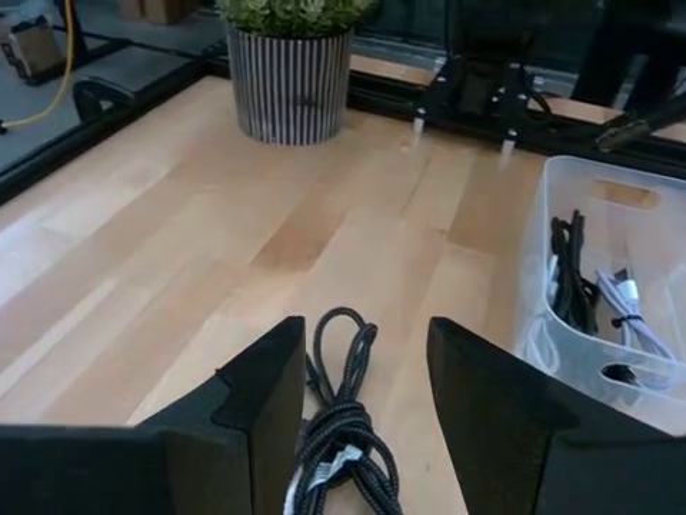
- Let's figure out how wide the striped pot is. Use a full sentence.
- The striped pot measures 0.126 m across.
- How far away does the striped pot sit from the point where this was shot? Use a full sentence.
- Looking through the camera, the striped pot is about 0.468 m away.
